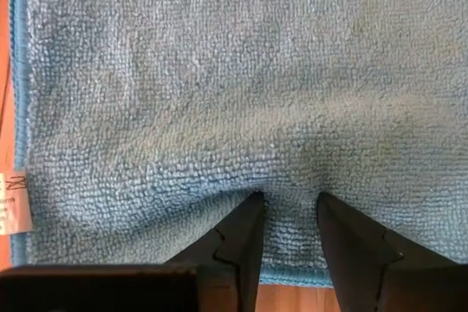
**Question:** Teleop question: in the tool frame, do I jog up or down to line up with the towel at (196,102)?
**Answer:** up

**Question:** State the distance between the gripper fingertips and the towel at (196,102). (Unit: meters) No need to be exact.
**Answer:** 0.06 meters

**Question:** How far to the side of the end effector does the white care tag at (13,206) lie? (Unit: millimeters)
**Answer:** 102 millimeters to the left

